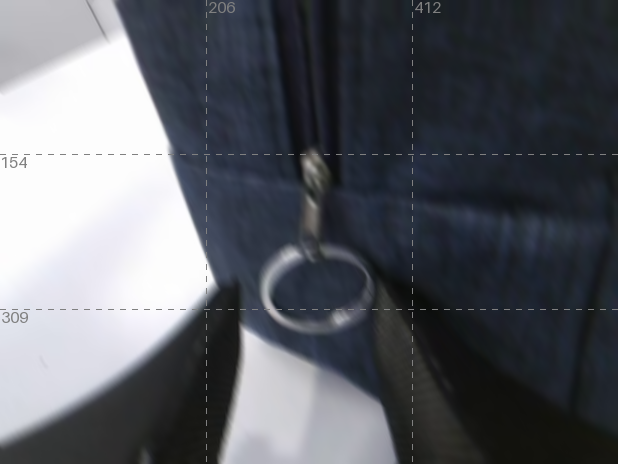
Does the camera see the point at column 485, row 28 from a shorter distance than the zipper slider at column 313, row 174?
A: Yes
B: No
A: Yes
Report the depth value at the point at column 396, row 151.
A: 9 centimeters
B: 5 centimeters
A: 9 centimeters
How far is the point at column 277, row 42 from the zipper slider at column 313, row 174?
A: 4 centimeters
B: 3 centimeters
B: 3 centimeters
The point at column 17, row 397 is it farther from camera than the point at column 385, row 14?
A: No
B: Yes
B: Yes
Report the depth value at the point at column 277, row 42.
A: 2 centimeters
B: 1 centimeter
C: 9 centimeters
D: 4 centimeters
C: 9 centimeters
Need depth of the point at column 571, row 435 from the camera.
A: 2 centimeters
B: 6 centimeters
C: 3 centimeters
B: 6 centimeters
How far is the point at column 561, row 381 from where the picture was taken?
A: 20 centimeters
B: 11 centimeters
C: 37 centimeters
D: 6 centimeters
B: 11 centimeters
